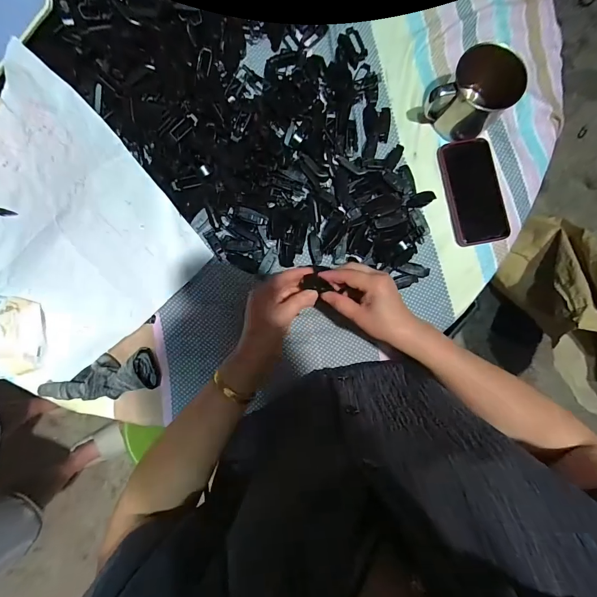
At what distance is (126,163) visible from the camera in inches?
18.43

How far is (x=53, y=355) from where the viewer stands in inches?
19.83

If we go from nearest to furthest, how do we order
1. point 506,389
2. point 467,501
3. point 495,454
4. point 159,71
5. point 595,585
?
point 595,585
point 467,501
point 495,454
point 506,389
point 159,71

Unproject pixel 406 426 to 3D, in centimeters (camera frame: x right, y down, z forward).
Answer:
(9.7, 11.4, 30.3)

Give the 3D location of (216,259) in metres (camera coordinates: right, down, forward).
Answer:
(-0.123, -0.058, 0.509)

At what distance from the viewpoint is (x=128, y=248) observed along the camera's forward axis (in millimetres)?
475

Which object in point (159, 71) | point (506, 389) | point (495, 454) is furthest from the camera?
point (159, 71)

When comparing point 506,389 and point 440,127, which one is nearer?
point 506,389

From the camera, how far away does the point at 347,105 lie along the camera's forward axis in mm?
514

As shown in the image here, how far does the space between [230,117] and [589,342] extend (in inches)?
40.00

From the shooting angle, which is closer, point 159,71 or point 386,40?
point 159,71

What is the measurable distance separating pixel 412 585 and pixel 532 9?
30.94 inches

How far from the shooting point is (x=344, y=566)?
199 mm

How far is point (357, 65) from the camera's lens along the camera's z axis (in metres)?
0.535

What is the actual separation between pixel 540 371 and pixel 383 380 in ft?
3.815

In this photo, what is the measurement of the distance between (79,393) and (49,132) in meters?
0.390

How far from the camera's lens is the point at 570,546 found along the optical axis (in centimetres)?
18.9

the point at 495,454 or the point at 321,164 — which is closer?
the point at 495,454

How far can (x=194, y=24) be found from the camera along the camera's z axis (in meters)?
0.490

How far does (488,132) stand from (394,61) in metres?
0.186

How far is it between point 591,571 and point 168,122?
0.580m

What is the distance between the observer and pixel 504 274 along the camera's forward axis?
1199 mm

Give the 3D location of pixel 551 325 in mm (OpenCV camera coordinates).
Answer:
(713, 77, 957)
